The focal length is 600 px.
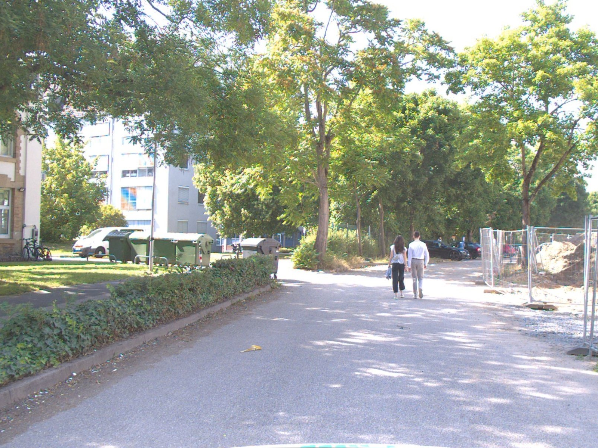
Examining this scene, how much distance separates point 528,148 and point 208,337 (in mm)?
21833

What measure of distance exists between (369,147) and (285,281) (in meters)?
12.4

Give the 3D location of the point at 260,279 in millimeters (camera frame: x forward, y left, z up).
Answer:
(16785, 1064, -1464)

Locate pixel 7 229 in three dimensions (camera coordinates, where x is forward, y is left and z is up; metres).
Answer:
(29.17, 13.90, -0.23)

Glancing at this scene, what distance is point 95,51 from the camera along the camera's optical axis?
306 inches

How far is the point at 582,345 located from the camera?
8.75m

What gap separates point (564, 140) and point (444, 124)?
1268cm

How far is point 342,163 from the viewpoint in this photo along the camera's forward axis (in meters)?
30.5

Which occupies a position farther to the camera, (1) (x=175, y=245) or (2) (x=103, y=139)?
(2) (x=103, y=139)

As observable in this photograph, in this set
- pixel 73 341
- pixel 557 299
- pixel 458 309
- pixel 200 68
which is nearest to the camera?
pixel 73 341

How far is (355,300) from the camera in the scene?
49.6 feet

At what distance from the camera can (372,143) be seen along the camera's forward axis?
32007mm

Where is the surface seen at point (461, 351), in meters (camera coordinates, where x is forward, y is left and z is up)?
(8.76, -2.37, -1.77)

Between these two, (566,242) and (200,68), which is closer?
(200,68)

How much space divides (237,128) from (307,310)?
3936mm

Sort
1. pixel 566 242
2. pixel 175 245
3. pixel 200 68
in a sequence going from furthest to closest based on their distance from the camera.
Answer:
pixel 566 242, pixel 175 245, pixel 200 68

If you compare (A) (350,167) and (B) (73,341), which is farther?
(A) (350,167)

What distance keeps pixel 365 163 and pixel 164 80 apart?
1942 centimetres

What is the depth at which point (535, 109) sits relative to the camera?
2429 cm

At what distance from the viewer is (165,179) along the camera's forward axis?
186ft

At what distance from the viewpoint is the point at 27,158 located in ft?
95.8

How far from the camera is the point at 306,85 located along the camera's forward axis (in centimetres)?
2404

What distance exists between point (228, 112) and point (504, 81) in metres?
17.0
